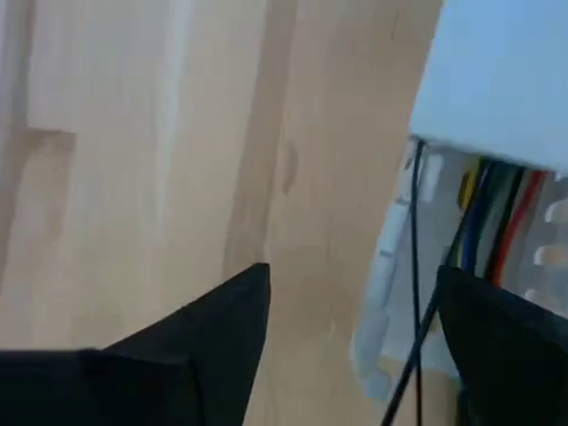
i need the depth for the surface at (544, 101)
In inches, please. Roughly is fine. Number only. 4
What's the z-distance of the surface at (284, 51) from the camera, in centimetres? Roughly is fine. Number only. 16
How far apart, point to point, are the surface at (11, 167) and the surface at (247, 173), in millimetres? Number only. 112
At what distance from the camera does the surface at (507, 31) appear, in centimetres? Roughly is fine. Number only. 9
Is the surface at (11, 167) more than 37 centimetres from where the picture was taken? nope
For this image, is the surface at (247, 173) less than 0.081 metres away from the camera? nope
